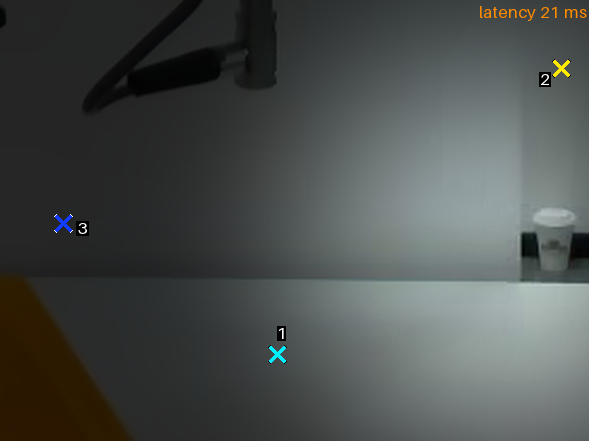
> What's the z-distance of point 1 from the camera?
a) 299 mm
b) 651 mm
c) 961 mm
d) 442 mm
b) 651 mm
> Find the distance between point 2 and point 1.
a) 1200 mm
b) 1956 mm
b) 1956 mm
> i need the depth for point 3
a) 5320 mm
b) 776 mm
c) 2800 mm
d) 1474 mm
b) 776 mm
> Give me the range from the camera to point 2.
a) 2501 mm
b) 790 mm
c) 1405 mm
a) 2501 mm
